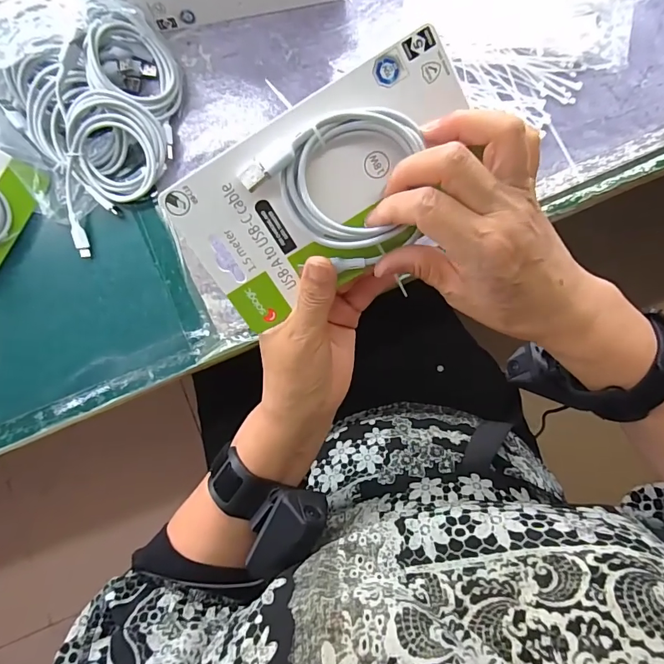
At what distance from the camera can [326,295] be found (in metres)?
0.257

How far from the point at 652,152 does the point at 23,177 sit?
1.789 feet

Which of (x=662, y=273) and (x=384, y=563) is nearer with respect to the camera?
(x=384, y=563)

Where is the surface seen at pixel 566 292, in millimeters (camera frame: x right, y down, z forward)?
(130, -22, 240)

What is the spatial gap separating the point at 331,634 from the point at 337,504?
0.555ft

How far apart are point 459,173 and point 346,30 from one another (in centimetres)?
27.8

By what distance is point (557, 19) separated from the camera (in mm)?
369

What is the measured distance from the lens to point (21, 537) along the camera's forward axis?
5.024 feet

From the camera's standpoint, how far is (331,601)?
0.218m

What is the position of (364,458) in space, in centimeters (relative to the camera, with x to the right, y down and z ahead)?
(3.0, 11.3, 39.8)

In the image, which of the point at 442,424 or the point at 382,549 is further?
the point at 442,424

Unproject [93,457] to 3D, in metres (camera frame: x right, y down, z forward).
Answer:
(-0.915, 0.483, 1.742)

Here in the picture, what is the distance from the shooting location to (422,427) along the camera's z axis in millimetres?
422

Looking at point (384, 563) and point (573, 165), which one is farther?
point (573, 165)

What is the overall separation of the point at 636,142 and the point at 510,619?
1.209ft

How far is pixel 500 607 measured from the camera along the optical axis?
0.216 meters

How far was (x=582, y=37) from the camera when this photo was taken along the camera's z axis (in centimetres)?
36.4

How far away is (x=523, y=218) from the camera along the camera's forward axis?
22.3 centimetres

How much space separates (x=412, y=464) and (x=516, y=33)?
387 millimetres

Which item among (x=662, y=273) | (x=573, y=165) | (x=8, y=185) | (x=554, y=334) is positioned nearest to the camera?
(x=554, y=334)

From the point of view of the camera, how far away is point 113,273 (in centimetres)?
40.5

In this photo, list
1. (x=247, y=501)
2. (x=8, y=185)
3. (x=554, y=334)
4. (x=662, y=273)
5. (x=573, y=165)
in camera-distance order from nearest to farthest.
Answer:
1. (x=554, y=334)
2. (x=247, y=501)
3. (x=573, y=165)
4. (x=8, y=185)
5. (x=662, y=273)

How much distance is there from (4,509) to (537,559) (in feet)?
5.928
